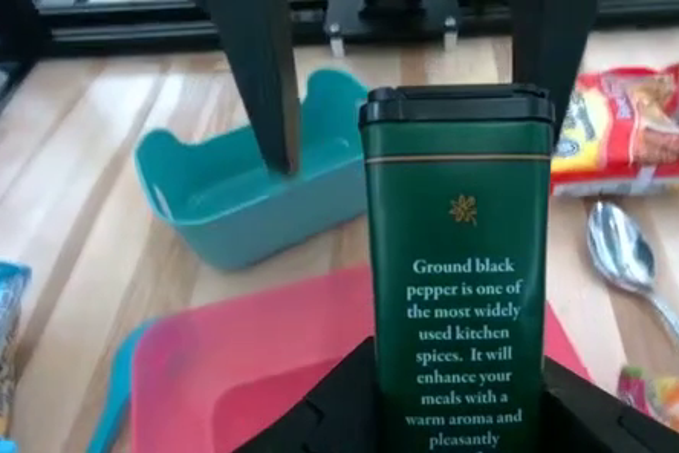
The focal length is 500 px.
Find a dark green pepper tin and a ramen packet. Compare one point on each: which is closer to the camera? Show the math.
Dark green pepper tin: at (456, 138), depth: about 7.4 cm
Ramen packet: at (626, 153), depth: about 31.6 cm
Comparison: 7.4 < 31.6
Answer: dark green pepper tin
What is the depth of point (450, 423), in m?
0.079
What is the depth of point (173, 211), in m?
0.331
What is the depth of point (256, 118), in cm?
9.6
